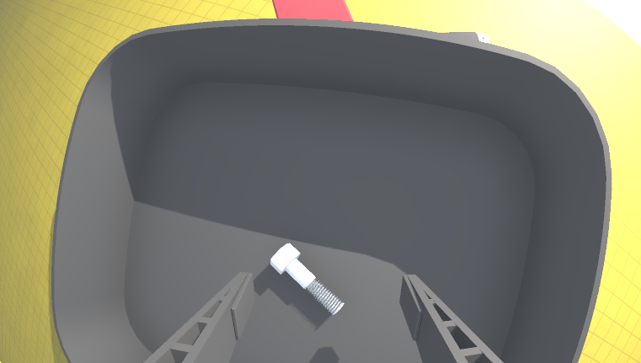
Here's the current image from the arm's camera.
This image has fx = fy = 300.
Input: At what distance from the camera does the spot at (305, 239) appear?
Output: It's about 0.18 m away.
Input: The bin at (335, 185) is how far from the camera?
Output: The camera is 0.18 m from the bin at (335, 185).
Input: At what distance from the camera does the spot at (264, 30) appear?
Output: Estimated at 0.13 m.
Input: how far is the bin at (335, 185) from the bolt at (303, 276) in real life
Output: 0.06 m or so.
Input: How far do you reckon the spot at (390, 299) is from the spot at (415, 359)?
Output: Estimated: 0.04 m.
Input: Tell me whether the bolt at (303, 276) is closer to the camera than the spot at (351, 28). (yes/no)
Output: No.
